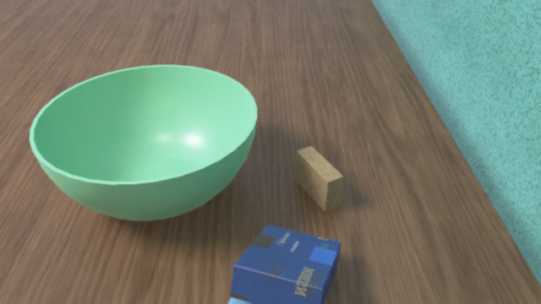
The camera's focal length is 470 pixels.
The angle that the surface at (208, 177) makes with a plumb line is 8°.
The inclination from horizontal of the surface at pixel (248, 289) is 68°.
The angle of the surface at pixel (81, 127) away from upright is 27°.
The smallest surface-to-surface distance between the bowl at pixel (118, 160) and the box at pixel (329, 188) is 47mm.
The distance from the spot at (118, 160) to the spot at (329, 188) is 219mm.
